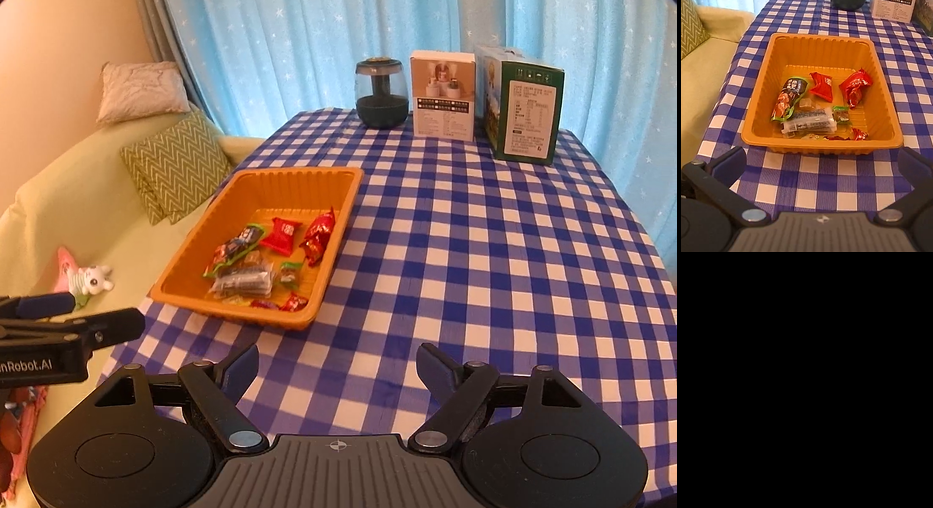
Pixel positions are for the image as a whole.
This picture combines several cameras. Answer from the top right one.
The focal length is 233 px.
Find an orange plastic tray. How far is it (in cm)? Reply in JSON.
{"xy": [822, 39], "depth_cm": 48.3}
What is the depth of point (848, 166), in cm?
34.3
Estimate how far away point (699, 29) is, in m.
1.13
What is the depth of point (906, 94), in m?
0.47
